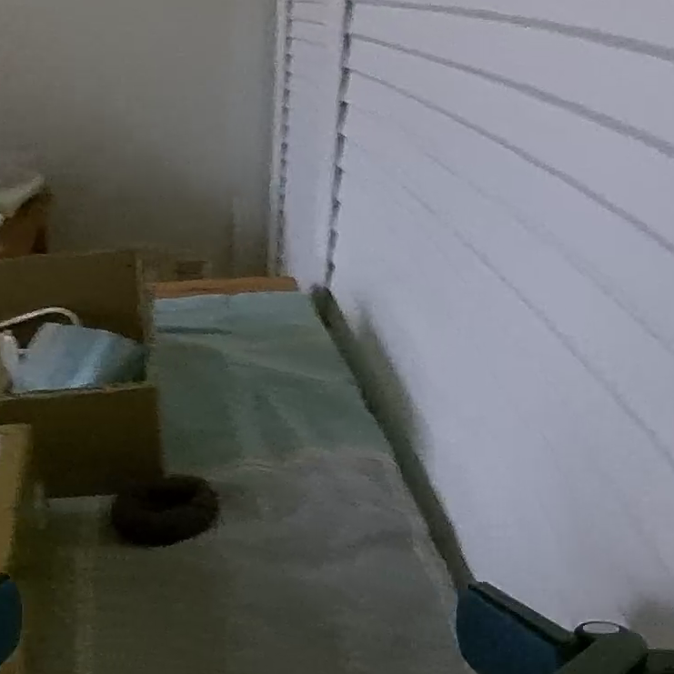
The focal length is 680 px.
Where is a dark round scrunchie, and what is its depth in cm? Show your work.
Location: (164, 511)
Edge pixels: (110, 523), (219, 500)
Span in pixels = √((219 - 110)² + (523 - 500)²) = 111 px
Actual span ≈ 4.9 cm
Distance from the camera = focal length × actual span / span in pixels = 680 × 4.9 / 111 = 30.0 cm
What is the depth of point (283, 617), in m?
0.253
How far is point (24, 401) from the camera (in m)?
0.273
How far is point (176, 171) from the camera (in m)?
0.954
